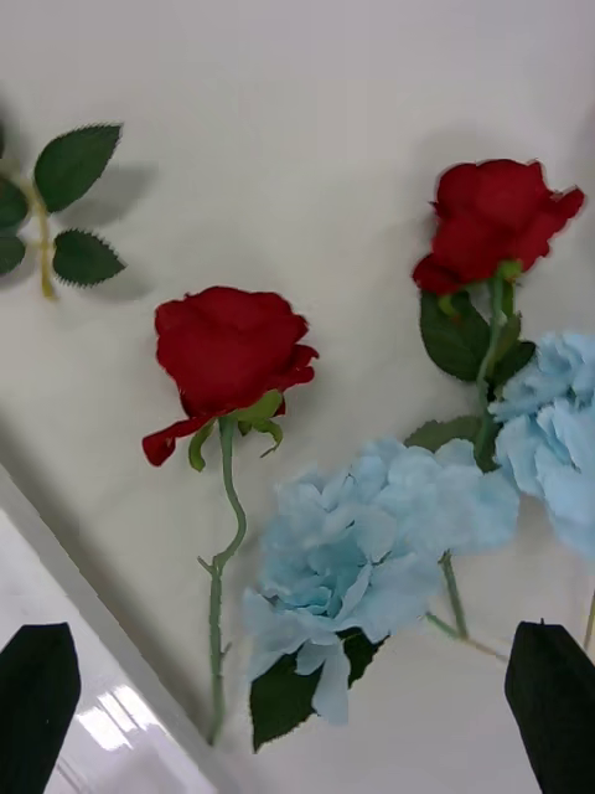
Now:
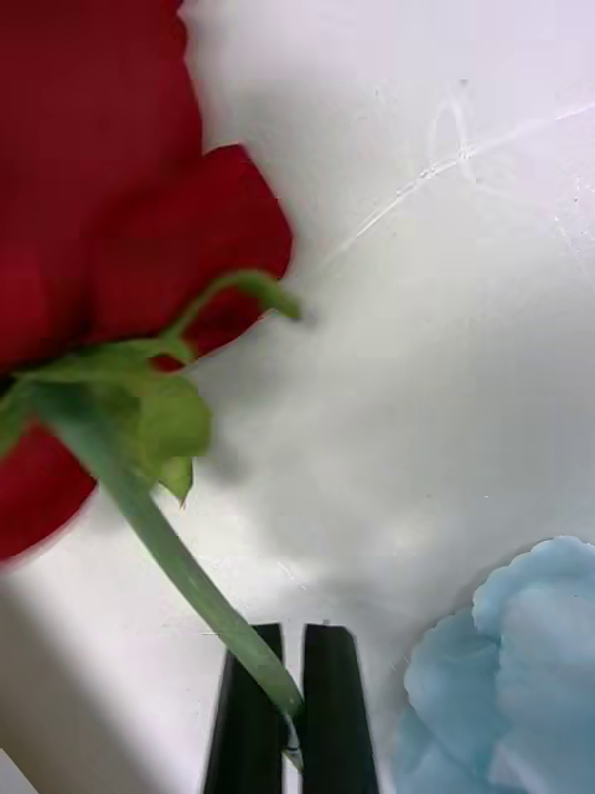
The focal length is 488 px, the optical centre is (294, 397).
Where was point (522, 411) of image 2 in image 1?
[300, 438]
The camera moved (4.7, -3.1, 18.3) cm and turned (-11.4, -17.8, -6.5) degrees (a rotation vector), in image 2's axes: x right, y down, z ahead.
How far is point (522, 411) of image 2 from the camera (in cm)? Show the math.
Same point in image 1: (300, 438)
Lens distortion: small
With the camera's turn undone = (300, 438) rotated by (11.4, 17.8, 6.5) degrees = (458, 349)
Shift in x = 458 − 522 = -64 px
Pixels from centre = 458 − 294 = 164 px
Depth = (focal length × move right − pixels from centre × move ahead) ÷ shift = (488 × 4.7 − 164 × 18.3) ÷ (-64) = (2293.6 − 3001.2) ÷ (-64) = -707.6 ÷ (-64) = 11.1 cm
